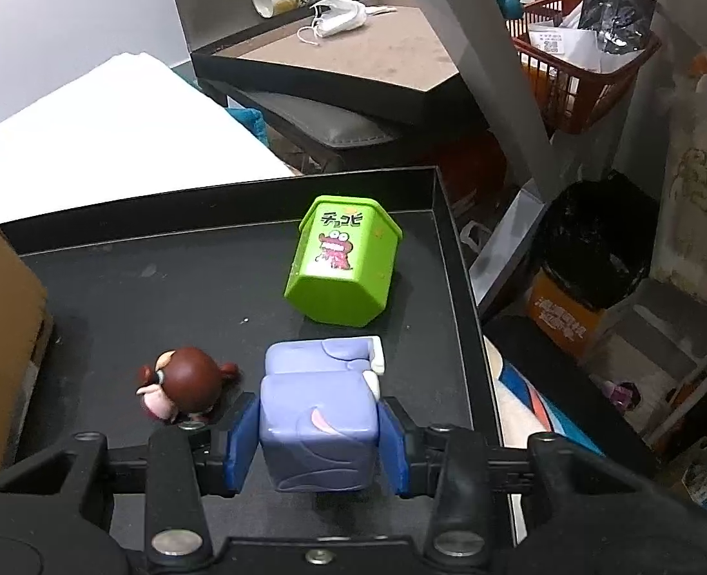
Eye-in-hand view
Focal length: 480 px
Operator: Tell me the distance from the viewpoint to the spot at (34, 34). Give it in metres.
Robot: It's about 1.057 m away.
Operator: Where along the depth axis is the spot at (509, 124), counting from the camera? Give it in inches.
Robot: Close to 15.4 in.
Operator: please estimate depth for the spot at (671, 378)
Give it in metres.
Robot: About 0.687 m from the camera.
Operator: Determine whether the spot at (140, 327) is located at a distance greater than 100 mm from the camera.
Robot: Yes
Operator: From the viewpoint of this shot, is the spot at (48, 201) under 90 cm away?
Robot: Yes
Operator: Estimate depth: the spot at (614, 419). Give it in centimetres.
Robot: I'd estimate 44.9 cm.
